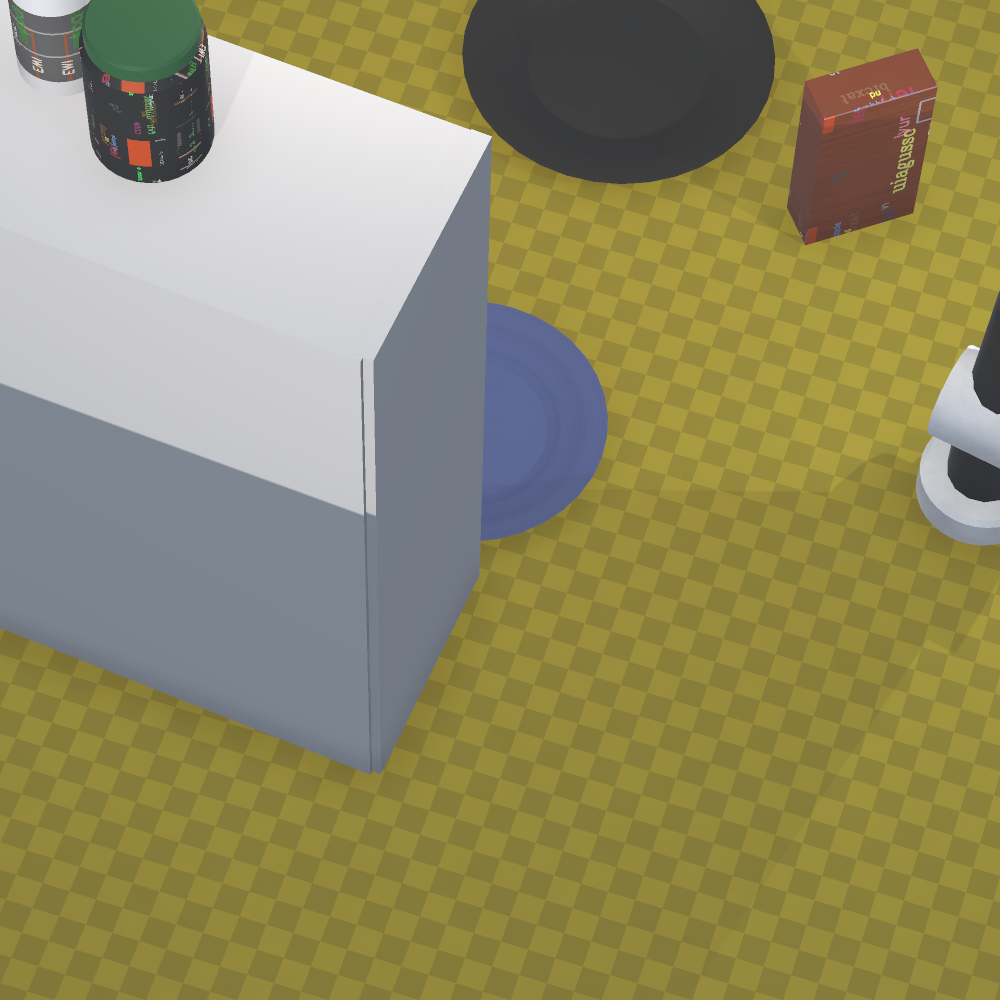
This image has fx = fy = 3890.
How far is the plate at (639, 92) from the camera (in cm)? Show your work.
Real span ≈ 24.2 cm
Edge pixels: (470, 92), (769, 92)
Span in pixels = 769 − 470 = 299 px
Depth = focal length × real span / span in pixels = 3890 × 24.2 / 299 = 314.8 cm
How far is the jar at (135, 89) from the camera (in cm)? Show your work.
Real span ≈ 7.6 cm
Edge pixels: (85, 94), (210, 84)
Span in pixels = √((210 − 85)² + (94 − 84)²) = 125 px
Depth = focal length × real span / span in pixels = 3890 × 7.6 / 125 = 236.5 cm
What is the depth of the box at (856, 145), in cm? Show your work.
Real span ≈ 10.5 cm
Edge pixels: (797, 137), (924, 155)
Span in pixels = √((924 − 797)² + (155 − 137)²) = 128 px
Depth = focal length × real span / span in pixels = 3890 × 10.5 / 128 = 319.1 cm
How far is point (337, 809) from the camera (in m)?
2.85
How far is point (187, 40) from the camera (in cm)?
234.0
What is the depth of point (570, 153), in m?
3.13
